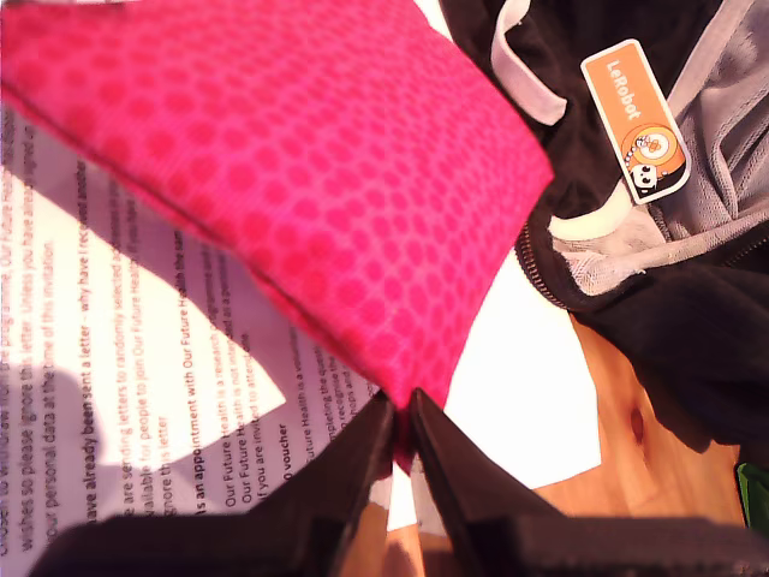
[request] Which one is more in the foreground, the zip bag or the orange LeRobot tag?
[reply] The zip bag
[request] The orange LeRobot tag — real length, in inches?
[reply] About 3.9 inches
